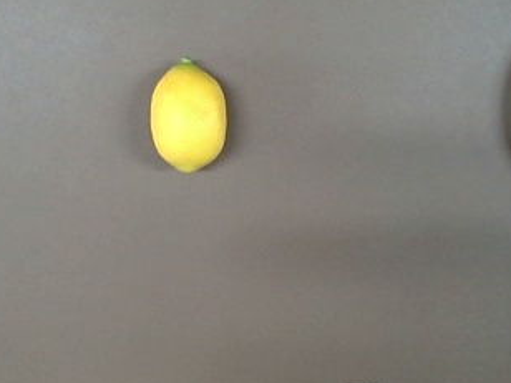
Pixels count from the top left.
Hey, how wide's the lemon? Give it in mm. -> My estimate is 60 millimetres.
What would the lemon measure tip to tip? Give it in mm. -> I'd put the lemon at 94 millimetres.
